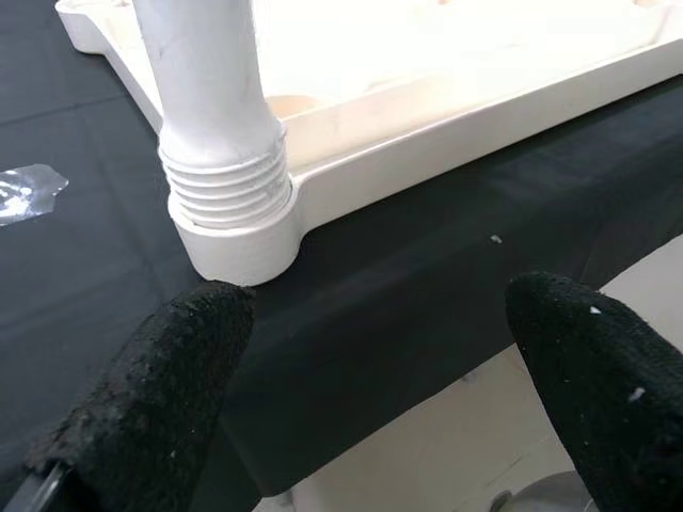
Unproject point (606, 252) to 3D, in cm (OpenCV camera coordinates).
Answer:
(16.3, -0.4, 27.1)

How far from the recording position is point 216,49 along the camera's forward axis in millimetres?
119

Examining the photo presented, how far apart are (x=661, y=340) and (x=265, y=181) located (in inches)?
4.75

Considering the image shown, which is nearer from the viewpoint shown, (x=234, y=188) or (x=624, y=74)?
(x=234, y=188)

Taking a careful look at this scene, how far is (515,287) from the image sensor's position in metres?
0.099

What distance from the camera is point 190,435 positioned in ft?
0.224

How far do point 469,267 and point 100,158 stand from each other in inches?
8.43

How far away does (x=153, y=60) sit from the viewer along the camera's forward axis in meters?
0.123

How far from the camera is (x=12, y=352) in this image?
0.541ft

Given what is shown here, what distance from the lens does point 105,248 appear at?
0.203m

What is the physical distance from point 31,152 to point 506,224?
0.270 meters

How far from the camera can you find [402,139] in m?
0.194

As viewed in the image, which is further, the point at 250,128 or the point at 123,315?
the point at 123,315

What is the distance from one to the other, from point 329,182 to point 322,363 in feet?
0.252

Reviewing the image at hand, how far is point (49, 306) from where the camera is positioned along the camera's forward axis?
0.179 meters

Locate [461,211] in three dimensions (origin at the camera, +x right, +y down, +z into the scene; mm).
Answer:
(58, -23, 217)

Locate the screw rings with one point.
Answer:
(226,181)

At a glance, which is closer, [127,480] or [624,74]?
[127,480]
